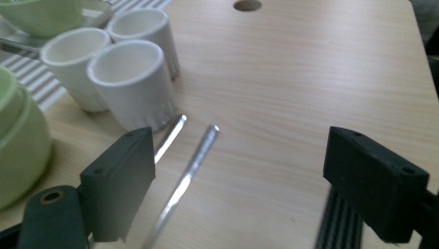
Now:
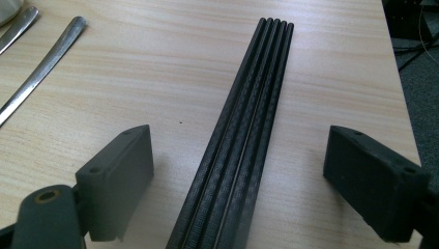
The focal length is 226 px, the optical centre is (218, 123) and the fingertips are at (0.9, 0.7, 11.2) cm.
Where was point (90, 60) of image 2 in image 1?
[224, 160]
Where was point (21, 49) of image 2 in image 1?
[176, 146]
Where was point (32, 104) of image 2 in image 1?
[191, 191]
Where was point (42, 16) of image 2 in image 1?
[188, 120]
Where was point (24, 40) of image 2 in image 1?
[177, 140]
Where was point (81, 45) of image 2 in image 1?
[216, 147]
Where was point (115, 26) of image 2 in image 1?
[236, 132]
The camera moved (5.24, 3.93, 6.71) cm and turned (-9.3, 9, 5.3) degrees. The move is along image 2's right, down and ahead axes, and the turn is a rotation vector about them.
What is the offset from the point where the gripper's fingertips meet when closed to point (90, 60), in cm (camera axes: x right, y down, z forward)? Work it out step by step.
In image 1: (224, 160)
Lens distortion: small
Corrected for the turn = (224, 160) rotated by (9.3, -9, -5.3) degrees = (190, 124)
Parallax in x = 190 - 90 = 100 px
Pixels from centre = 190 - 218 = -28 px
Depth = (focal length * move right - pixels from centre * move ahead) / parallax = (226 * 5.24 - (-28) * 6.71) / 100 = (1184.24 - (-187.88)) / 100 = 1372.12 / 100 = 13.7 cm
Right of the camera ≈ -7.9 cm
Down from the camera ≈ -3.9 cm
From the fingertips = (right, down, depth) - fingertips = (-7.9, -3.9, 13.7) - (0.9, 0.7, 11.2) = (-8.8, -4.6, 2.5) cm
Between the fingers? no
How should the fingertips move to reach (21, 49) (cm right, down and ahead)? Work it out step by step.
In image 1: (176, 146)
Lens distortion: small
Corrected for the turn = (176, 146) rotated by (9.3, -9, -5.3) degrees = (139, 115)
Parallax in x = 139 - 21 = 118 px
Pixels from centre = 139 - 218 = -79 px
Depth = (focal length * move right - pixels from centre * move ahead) / parallax = (226 * 5.24 - (-79) * 6.71) / 118 = (1184.24 - (-530.09)) / 118 = 1714.33 / 118 = 14.5 cm
Right of the camera ≈ -12.8 cm
Down from the camera ≈ -4.8 cm
From the fingertips = (right, down, depth) - fingertips = (-12.8, -4.8, 14.5) - (0.9, 0.7, 11.2) = (-13.7, -5.5, 3.3) cm
Between the fingers? no
